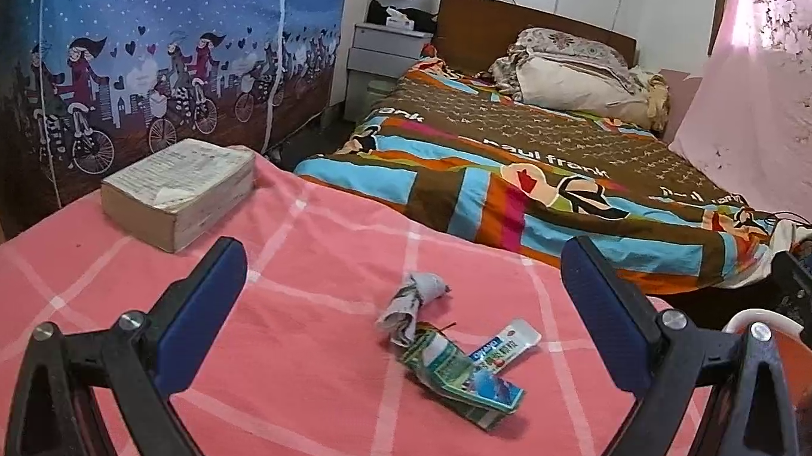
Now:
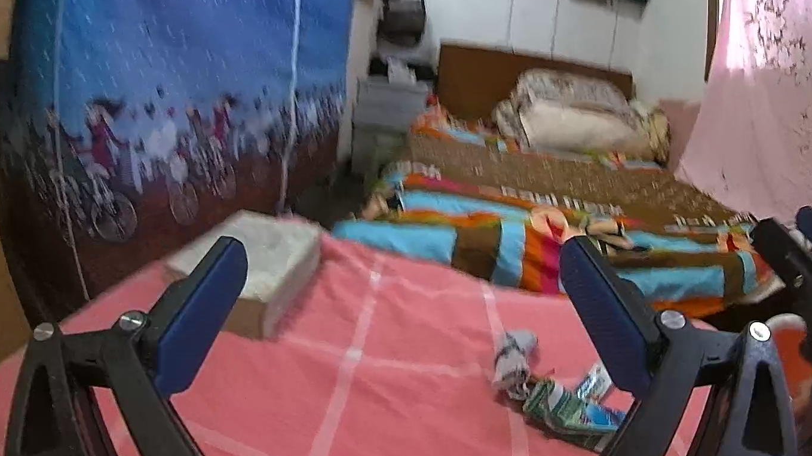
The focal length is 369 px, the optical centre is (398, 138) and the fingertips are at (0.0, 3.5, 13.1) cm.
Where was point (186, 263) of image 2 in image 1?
[118, 179]
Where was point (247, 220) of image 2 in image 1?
[190, 144]
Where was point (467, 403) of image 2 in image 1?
[347, 341]
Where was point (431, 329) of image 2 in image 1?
[337, 261]
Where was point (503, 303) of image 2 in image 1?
[427, 245]
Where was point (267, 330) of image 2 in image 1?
[178, 244]
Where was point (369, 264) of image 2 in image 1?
[297, 192]
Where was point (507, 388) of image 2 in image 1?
[391, 332]
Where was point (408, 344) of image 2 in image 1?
[308, 272]
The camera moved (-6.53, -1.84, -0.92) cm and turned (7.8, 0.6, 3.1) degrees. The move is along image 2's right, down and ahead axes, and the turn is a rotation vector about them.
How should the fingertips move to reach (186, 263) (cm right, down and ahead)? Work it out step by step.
In image 1: (118, 179)
Lens distortion: too large to triangulate
Depth by eye ≈ 23.1 cm
Right of the camera ≈ -15.9 cm
Down from the camera ≈ 9.4 cm
Offset = (right, down, depth) − fingertips = (-15.9, 9.4, 23.1) − (0.0, 3.5, 13.1) = (-15.9, 5.9, 10.0) cm
Is that point where the fingertips would close? no
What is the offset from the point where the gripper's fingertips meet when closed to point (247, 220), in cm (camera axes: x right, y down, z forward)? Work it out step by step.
In image 1: (190, 144)
Lens distortion: too large to triangulate
Depth by eye ≈ 32.5 cm
Right of the camera ≈ -14.4 cm
Down from the camera ≈ 7.8 cm
Offset = (right, down, depth) − fingertips = (-14.4, 7.8, 32.5) − (0.0, 3.5, 13.1) = (-14.4, 4.3, 19.4) cm
Is that point where the fingertips would close? no
